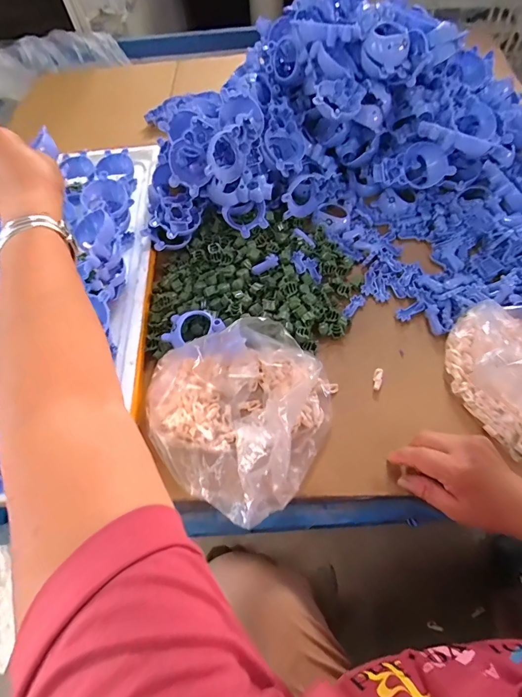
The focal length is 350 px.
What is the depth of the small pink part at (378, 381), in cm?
42.1
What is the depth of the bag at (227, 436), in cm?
38.6
